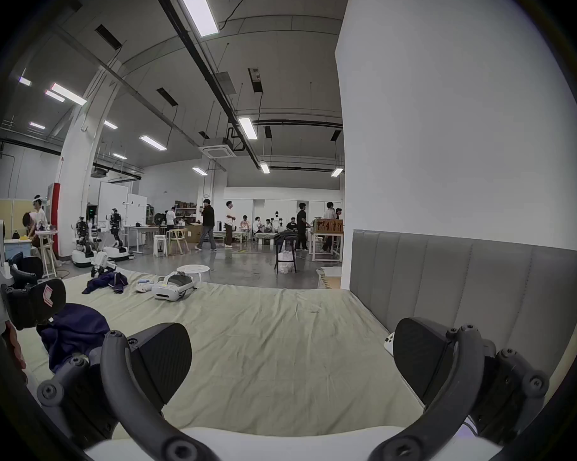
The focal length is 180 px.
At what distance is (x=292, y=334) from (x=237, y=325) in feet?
0.700

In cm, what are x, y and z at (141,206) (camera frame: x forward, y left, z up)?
(455.1, 475.8, 78.6)

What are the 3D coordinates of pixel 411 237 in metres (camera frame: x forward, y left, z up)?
(0.498, -0.401, -0.023)

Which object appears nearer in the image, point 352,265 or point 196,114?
point 352,265

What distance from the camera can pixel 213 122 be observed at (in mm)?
6074

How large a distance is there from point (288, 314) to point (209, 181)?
27.235 feet

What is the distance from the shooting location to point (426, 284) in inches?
15.42

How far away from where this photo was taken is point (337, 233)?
427.7 cm

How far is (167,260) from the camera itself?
3485 millimetres

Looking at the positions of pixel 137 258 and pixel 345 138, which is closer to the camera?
pixel 345 138

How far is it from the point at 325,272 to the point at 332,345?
282.0 centimetres

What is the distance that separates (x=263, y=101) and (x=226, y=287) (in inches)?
250.67

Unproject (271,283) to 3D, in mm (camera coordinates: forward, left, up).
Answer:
(2653, 261, -805)

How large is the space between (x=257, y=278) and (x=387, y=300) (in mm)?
2487

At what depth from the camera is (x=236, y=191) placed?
7.601m

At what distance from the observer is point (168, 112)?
16.012ft

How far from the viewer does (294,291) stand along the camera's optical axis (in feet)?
3.336

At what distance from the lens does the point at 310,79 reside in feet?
13.591

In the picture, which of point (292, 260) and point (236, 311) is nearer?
point (236, 311)

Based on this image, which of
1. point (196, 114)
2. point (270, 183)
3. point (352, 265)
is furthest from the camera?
point (270, 183)

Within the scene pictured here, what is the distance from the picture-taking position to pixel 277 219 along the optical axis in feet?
24.580

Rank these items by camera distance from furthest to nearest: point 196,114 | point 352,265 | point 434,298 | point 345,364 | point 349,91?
1. point 196,114
2. point 349,91
3. point 352,265
4. point 345,364
5. point 434,298

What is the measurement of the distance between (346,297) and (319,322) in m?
0.324
